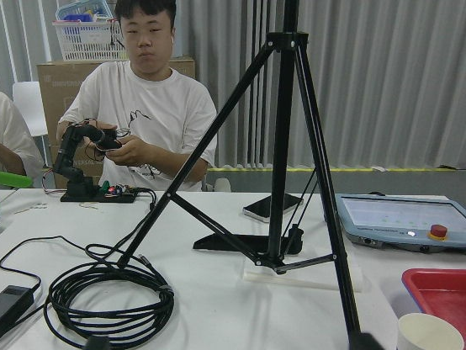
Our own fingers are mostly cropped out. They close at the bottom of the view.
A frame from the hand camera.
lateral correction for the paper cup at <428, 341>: Right
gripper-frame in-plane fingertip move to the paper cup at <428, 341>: Right: 0.260 m and down: 0.141 m
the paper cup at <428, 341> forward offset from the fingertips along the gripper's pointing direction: 0.290 m
